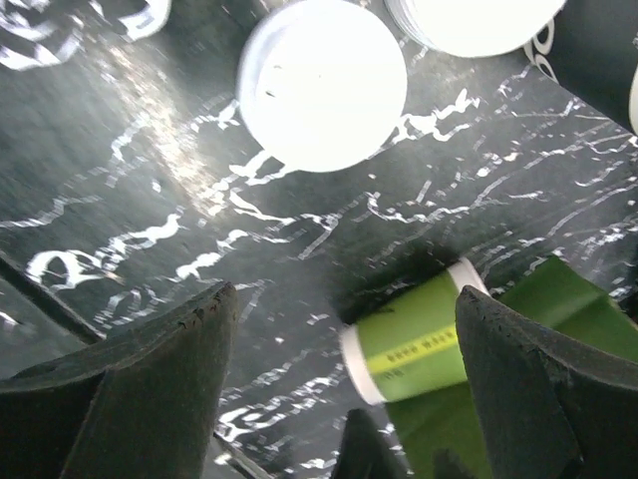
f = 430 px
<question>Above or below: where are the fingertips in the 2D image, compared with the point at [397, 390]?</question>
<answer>In the 2D image, the fingertips are above the point at [397, 390].</answer>
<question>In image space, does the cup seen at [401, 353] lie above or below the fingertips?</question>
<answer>The cup seen at [401, 353] appears below the fingertips in the image.</answer>
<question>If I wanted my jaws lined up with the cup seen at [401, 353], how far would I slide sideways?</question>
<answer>3.7 centimeters to the right, approximately.</answer>
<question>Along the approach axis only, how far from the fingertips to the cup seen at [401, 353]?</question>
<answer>Close to 5.1 centimeters.</answer>
